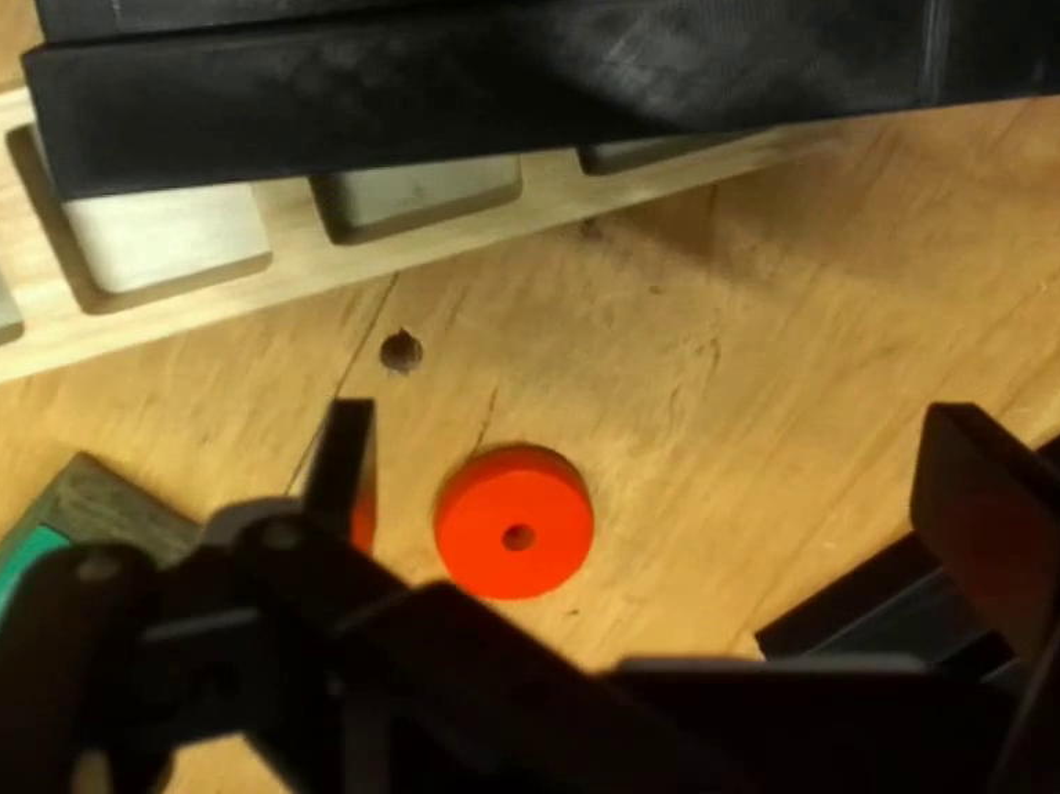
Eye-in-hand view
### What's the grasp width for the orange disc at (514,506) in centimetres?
3.6 cm.

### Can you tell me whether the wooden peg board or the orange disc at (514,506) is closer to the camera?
The wooden peg board.

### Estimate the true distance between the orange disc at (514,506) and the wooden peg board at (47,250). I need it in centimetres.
11.2 cm.

